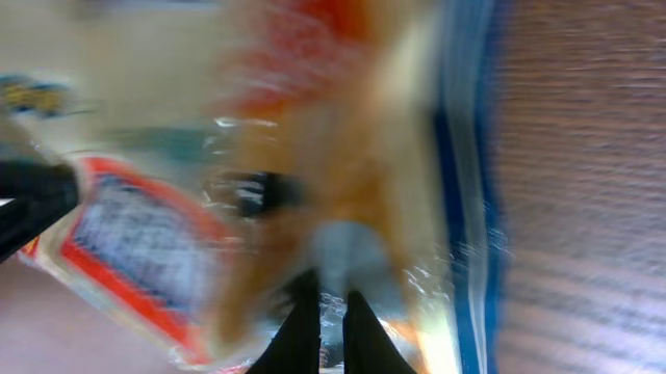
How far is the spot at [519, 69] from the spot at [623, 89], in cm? About 2.4 cm apart.
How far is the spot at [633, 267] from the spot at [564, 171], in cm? About 3.1 cm apart.
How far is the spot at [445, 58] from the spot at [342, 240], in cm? About 5.6 cm apart.
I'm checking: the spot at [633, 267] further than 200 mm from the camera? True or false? False
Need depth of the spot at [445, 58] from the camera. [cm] Roughly 8.7 cm.
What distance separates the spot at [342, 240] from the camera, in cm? Around 9.7 cm.
